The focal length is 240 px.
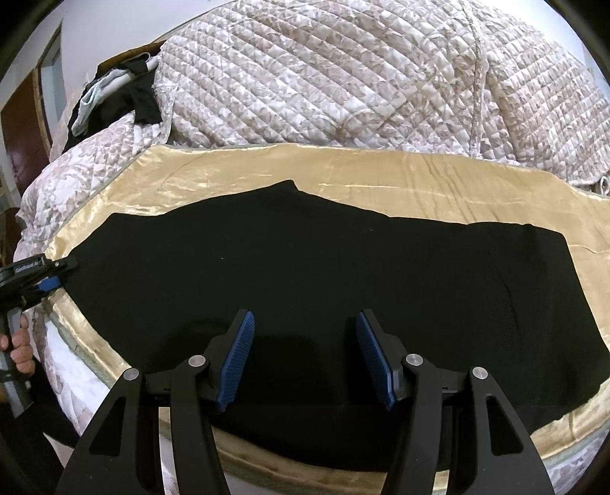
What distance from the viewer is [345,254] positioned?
0.17 metres

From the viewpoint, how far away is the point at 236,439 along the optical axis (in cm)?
8.5

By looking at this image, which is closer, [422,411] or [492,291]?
[422,411]

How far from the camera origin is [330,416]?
8.9cm

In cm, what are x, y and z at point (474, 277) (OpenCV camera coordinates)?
(12.1, 1.5, 13.3)

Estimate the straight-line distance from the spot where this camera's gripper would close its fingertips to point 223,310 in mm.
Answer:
55

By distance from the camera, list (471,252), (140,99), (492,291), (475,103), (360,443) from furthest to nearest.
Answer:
(140,99), (475,103), (471,252), (492,291), (360,443)

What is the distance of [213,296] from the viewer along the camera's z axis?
153mm

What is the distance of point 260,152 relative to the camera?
1.383 feet

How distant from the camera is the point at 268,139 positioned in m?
0.47

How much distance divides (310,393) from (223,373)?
0.05 meters

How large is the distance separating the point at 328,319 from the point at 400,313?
0.142 feet

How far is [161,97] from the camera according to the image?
0.44 m

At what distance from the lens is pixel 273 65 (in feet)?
1.29

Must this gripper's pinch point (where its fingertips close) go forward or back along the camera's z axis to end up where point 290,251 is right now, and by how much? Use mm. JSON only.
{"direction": "forward", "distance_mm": 50}

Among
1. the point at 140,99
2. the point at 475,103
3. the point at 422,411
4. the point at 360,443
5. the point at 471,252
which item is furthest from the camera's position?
the point at 140,99

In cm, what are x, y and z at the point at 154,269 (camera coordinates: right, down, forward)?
(-13.4, 1.3, 18.0)

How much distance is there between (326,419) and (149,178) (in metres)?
0.52

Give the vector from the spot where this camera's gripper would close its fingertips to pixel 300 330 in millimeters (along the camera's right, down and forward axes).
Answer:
(-3, 6, -3)

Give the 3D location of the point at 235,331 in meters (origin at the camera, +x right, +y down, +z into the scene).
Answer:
(-0.029, 0.033, 0.095)

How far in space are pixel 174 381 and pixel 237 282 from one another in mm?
103

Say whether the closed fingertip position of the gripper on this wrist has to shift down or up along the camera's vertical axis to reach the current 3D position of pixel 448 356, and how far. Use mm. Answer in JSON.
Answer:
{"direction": "down", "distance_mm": 19}

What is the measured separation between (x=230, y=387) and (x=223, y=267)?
115 millimetres

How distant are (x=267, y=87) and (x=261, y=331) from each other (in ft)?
1.67

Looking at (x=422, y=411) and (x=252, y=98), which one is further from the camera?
(x=252, y=98)

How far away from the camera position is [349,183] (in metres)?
0.28

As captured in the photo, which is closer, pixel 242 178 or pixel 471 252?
pixel 471 252
